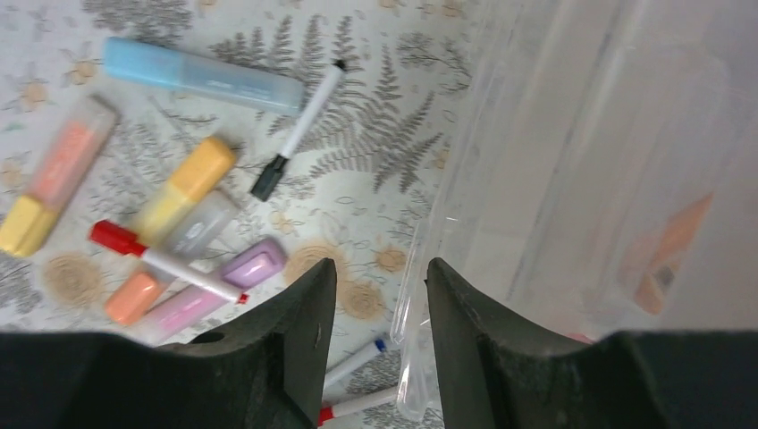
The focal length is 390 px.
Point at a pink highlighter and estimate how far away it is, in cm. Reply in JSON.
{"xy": [256, 264], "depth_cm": 25.9}
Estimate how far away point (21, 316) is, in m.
0.276
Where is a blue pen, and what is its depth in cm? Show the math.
Position in the image: (143, 63)
Opposite edges: (103, 54), (302, 99)
Apparent span = sqrt((302 - 103)^2 + (99 - 54)^2) = 204 px
Real span ≈ 11.7 cm
Distance = focal length * real span / apparent span = 390 * 11.7 / 204 = 22.4 cm
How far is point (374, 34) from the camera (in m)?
0.248
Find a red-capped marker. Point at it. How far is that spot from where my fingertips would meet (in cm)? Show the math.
Where the fingertips would meet: at (380, 266), depth ≈ 14.9 cm
Red-capped marker: at (114, 237), depth ≈ 24.1 cm
Forward = object depth - fingertip depth = 24.1 - 14.9 = 9.2 cm
Right of the fingertips ≈ -16.7 cm
Down from the fingertips ≈ -0.7 cm
Total distance = sqrt(forward^2 + right^2 + down^2) = sqrt(9.2^2 + (-16.7)^2 + (-0.7)^2) = 19.1 cm
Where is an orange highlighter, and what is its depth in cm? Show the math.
Position in the image: (62, 170)
Opposite edges: (10, 253), (103, 105)
Apparent span = sqrt((103 - 10)^2 + (253 - 105)^2) = 175 px
Real span ≈ 11.5 cm
Distance = focal length * real span / apparent span = 390 * 11.5 / 175 = 25.6 cm
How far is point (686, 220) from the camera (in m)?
0.284
